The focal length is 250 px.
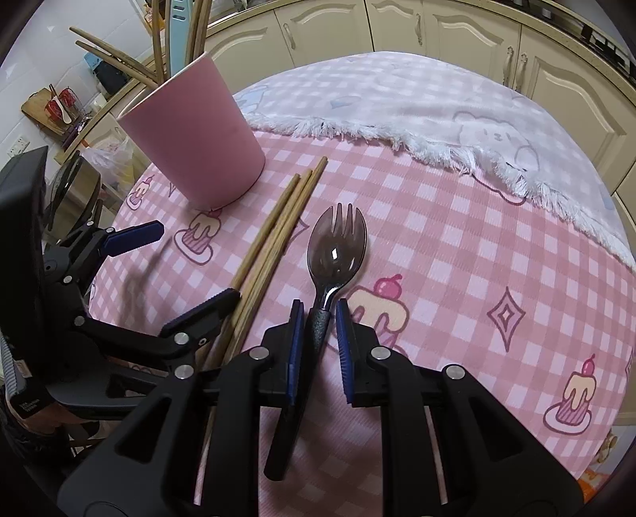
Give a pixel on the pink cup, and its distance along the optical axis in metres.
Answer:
(195, 135), 0.133 metres

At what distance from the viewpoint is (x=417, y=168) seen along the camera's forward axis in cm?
15.9

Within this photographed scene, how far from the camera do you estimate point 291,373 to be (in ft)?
0.235

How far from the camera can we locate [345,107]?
20.5 cm

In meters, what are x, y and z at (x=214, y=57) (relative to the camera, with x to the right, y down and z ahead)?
(-0.455, -0.809, 0.754)

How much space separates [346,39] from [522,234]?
1.256 meters

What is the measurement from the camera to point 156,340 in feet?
0.298

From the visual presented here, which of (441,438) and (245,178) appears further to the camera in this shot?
(245,178)

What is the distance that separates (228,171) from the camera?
168 mm

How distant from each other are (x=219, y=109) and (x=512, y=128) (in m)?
0.241

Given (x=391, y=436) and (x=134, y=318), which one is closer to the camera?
(x=391, y=436)

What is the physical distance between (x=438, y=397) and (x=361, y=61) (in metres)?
0.354

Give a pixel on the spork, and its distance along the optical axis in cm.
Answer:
(336, 255), 13.4 cm

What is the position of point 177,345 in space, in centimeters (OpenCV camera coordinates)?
(-6.6, 4.7, 9.3)

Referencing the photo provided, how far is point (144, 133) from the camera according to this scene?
0.374 feet

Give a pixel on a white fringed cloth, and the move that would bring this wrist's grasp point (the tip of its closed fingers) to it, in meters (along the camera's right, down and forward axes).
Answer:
(398, 103), offset (0.071, -0.167, 0.064)

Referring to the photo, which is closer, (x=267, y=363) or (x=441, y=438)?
(x=441, y=438)

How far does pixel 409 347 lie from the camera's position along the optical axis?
4.38 inches

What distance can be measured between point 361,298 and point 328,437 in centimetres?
7.9

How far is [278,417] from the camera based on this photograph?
108 millimetres
